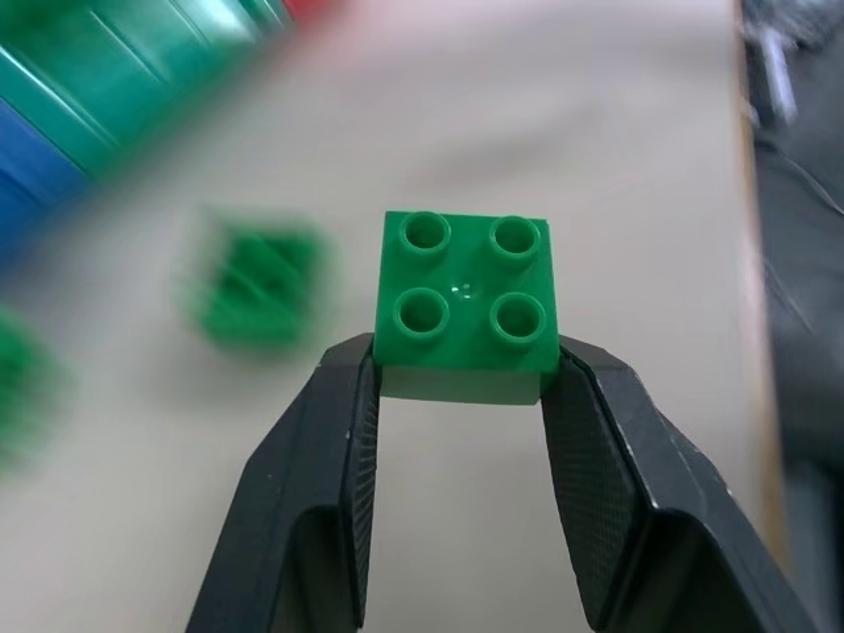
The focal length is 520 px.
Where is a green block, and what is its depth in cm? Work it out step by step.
Location: (467, 310)
Opposite edges: (463, 402), (474, 216)
Apparent size = √((474 - 463)² + (402 - 216)²) = 186 px
Actual size ≈ 3.5 cm
Depth = focal length × actual size / apparent size = 520 × 3.5 / 186 = 9.8 cm
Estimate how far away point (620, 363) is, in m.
0.082
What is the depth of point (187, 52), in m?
0.192
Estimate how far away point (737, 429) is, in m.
0.144
